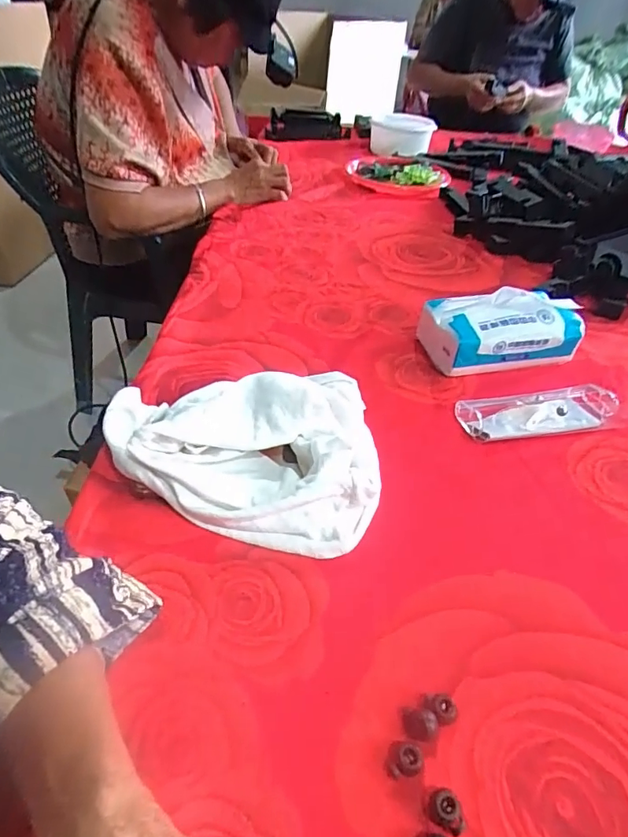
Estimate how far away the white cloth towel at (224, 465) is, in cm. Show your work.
Endpoints: (112, 462), (380, 469)
Real size ≈ 22.2 cm
Apparent size = √((380 - 112)² + (469 - 462)²) = 268 px
Focal length ≈ 490 px
Depth = focal length × real size / apparent size = 490 × 22.2 / 268 = 40.6 cm
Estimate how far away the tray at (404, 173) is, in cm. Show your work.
Endpoints: (346, 173), (450, 179)
Real size ≈ 23.1 cm
Apparent size = √((450 - 346)² + (179 - 173)²) = 104 px
Depth = focal length × real size / apparent size = 490 × 23.1 / 104 = 108.8 cm
